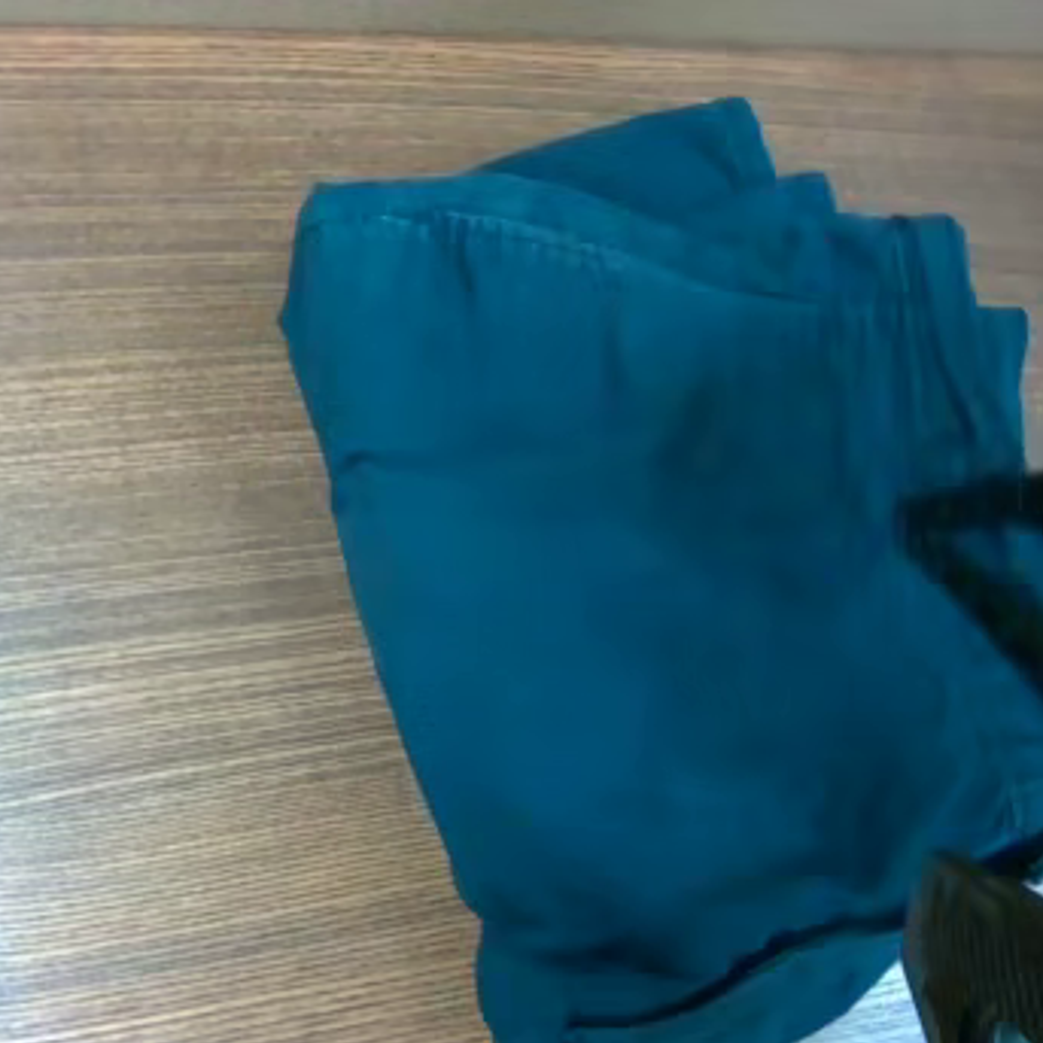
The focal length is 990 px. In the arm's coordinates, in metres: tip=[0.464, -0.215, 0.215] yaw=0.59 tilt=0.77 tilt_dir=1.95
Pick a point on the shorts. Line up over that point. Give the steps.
Shorts: at (679, 548)
Going straight down, the gripper lands at: (291, 862)
Error right in the picture ~ 0.119 m
Error up in the picture ~ 0.098 m
Picture right, in the arm's axes = (cos(yaw), sin(yaw)) = (cos(0.59), sin(0.59)) = (0.831, 0.556)
Picture up, in the arm's axes = (-sin(yaw), cos(yaw)) = (-0.556, 0.831)
Move = error right * picture right + error up * picture up = 0.119 * (0.831, 0.556) + 0.098 * (-0.556, 0.831) = (0.044, 0.148) m
Goal = tip + move = (0.464, -0.215) + (0.044, 0.148) = (0.508, -0.067) m
Distance to move = sqrt(0.044**2 + 0.148**2) = 0.154 m
Lined up already (within 0.02 m)? 0.154 >= 0.02, so no
